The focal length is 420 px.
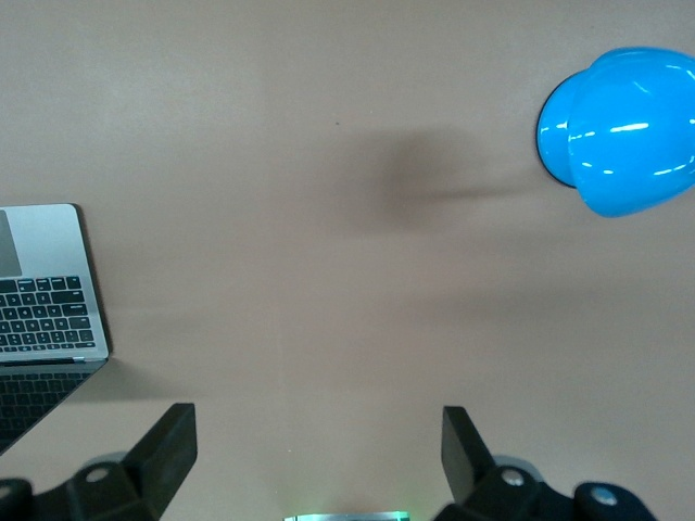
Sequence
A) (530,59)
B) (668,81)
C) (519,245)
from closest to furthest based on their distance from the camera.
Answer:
(668,81) < (530,59) < (519,245)

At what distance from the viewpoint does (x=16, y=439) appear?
1.350 ft

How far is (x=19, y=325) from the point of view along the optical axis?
1.803 ft

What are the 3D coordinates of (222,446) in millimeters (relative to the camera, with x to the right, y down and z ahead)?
(-188, 271, 613)

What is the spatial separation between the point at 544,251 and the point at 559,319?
102 mm

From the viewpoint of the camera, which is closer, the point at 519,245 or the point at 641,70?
the point at 641,70

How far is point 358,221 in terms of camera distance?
53.2 centimetres

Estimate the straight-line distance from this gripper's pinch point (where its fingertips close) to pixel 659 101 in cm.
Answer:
28.6

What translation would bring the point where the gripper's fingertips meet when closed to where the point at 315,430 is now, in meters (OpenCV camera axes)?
(-0.040, 0.185, 0.446)

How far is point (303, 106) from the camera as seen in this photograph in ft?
1.622

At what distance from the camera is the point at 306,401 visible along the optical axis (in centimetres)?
59.7

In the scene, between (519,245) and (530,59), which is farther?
(519,245)

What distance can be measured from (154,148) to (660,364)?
741mm

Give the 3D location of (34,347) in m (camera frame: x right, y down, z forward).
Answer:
(-0.425, 0.115, 0.559)

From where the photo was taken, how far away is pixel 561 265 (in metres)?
0.552

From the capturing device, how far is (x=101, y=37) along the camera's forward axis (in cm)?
47.0

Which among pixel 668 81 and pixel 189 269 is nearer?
pixel 668 81

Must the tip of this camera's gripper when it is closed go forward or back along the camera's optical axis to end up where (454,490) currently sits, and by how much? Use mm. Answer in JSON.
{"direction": "back", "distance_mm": 34}

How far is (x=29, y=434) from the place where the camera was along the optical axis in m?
0.602

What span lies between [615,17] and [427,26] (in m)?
0.216

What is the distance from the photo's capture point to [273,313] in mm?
561

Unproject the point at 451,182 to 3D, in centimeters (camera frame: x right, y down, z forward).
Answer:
(12.5, -9.9, 52.2)

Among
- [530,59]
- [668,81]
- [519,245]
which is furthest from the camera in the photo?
[519,245]

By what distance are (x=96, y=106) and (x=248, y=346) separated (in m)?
0.348

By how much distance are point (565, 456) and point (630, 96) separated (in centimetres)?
56.0

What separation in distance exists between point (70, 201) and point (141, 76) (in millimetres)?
179

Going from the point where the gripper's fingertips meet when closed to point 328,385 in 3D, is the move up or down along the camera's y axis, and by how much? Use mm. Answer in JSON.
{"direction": "down", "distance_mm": 114}
